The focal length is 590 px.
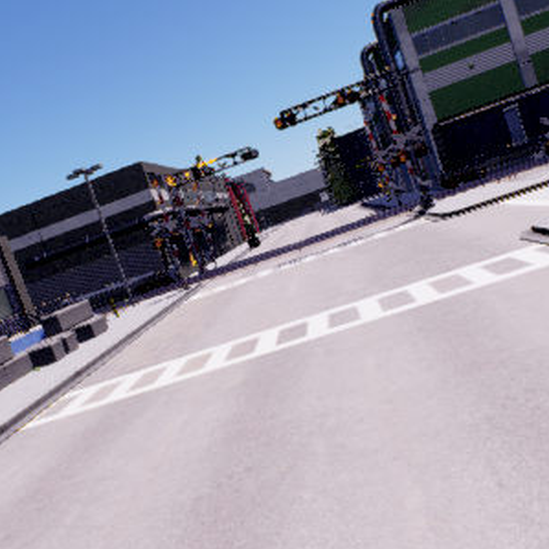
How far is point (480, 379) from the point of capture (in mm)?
8419

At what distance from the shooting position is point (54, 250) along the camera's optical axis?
50.5 metres

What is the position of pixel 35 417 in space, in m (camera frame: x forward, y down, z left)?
(16.01, 4.00, 6.67)

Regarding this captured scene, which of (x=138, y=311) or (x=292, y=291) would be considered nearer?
(x=292, y=291)

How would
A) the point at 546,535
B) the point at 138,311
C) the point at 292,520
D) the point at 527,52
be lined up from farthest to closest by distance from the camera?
the point at 527,52
the point at 138,311
the point at 292,520
the point at 546,535

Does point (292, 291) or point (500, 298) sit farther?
point (292, 291)

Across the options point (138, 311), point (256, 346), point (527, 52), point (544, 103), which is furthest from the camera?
point (527, 52)

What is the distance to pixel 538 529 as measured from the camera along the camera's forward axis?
492cm

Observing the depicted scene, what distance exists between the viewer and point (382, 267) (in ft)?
71.0

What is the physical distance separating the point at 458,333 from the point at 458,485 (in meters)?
5.23

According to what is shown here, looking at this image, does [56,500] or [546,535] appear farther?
[56,500]

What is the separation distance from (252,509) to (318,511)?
91 centimetres

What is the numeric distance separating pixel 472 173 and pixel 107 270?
95.6ft

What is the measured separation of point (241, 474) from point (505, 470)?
343cm

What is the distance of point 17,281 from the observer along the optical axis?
2994 centimetres

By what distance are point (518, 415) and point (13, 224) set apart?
52.6 m

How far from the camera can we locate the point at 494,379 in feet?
27.1

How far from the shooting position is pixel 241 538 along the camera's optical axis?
20.5ft

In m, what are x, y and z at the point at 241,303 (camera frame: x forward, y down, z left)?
(24.89, 1.27, 1.47)

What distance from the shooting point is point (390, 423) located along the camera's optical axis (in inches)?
313

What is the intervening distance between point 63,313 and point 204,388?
1787 cm

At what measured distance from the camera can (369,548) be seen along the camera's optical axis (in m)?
5.39

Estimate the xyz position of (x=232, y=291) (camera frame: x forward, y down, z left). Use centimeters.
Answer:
(3123, 91, 233)
